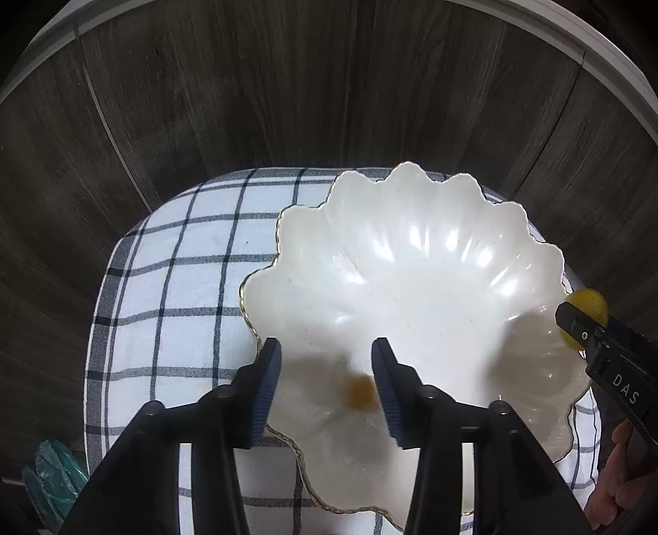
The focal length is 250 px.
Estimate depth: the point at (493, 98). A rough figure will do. 10 inches.
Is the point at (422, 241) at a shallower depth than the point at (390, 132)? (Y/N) Y.
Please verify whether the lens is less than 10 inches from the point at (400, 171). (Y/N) Y.
